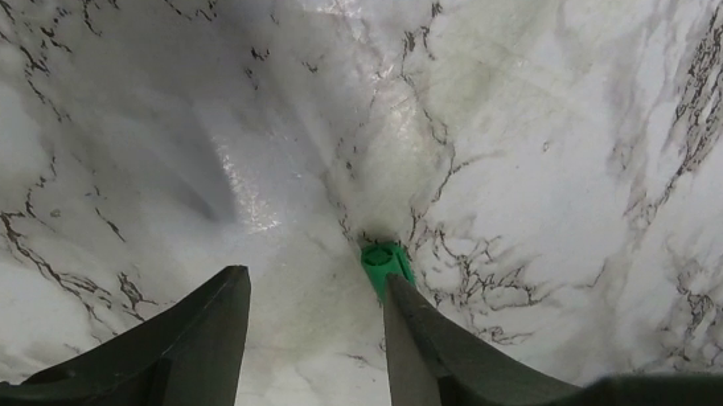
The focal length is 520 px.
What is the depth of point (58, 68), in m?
0.117
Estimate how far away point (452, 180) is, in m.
0.169
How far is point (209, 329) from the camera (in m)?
0.105
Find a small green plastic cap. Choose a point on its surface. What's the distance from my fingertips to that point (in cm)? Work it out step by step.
Where the fingertips would meet: pixel (310, 284), depth ≈ 14.9 cm
Small green plastic cap: pixel (383, 259), depth ≈ 17.4 cm
Ahead = object depth − fingertip depth = 17.4 − 14.9 = 2.5 cm
Right of the fingertips ≈ 2.4 cm
Down from the fingertips ≈ -0.5 cm
Total distance = √(ahead² + right² + down²) = √(2.5² + 2.4² + (-0.5)²) = 3.5 cm
